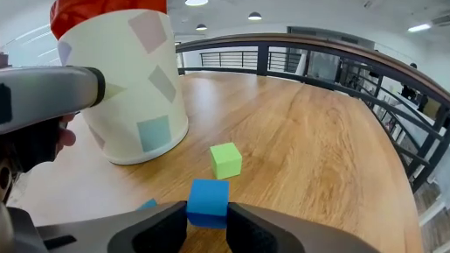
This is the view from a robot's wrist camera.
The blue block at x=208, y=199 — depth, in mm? Roughly 96 mm.
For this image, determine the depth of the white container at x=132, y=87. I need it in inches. Roughly 5.5 in.
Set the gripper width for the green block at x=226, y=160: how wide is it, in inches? Roughly 1.3 in.
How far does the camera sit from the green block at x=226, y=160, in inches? Roughly 5.5 in.
